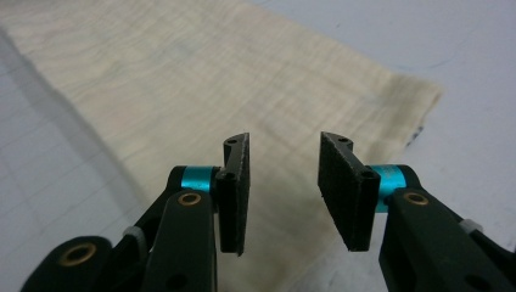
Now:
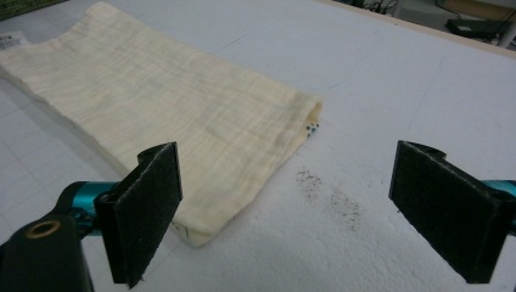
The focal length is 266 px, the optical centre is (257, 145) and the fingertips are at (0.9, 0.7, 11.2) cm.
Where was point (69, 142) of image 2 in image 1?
[65, 130]
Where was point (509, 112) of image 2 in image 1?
out of view
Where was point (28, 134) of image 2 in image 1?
[15, 112]
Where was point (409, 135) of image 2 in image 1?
out of view
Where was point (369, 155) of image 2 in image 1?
[504, 186]
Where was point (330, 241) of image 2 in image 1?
out of view
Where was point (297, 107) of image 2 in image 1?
[401, 101]
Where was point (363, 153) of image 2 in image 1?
[493, 183]
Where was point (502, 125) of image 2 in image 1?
out of view
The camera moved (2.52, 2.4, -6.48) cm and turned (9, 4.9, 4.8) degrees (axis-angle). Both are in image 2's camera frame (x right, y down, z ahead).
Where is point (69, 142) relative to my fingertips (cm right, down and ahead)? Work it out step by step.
In image 1: (65, 130)
Lens distortion: small
With the camera's turn undone = (65, 130) rotated by (-9, -4.9, -4.8) degrees = (27, 191)
Disparity in y = 191 − 142 = 49 px
Pixels from centre = 191 − 145 = 46 px
Depth = (focal length × move down − pixels from centre × move ahead) ÷ disparity = (266 × 2.4 − 46 × (-6.48)) ÷ 49 = (638.4 − (-298.08)) ÷ 49 = 936.48 ÷ 49 = 19.1 cm
Right of the camera ≈ -13.7 cm
Down from the camera ≈ -0.2 cm
From the fingertips = (right, down, depth) − fingertips = (-13.7, -0.2, 19.1) − (0.9, 0.7, 11.2) = (-14.6, -0.9, 7.9) cm
Between the fingers? no
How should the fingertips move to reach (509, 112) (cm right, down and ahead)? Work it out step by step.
In image 1: out of view, so can't triangulate
Estimated depth ≈ 23.3 cm
Right of the camera ≈ 22.3 cm
Down from the camera ≈ -2.9 cm
From the fingertips = (right, down, depth) − fingertips = (22.3, -2.9, 23.3) − (0.9, 0.7, 11.2) = (21.4, -3.6, 12.1) cm
Between the fingers? no
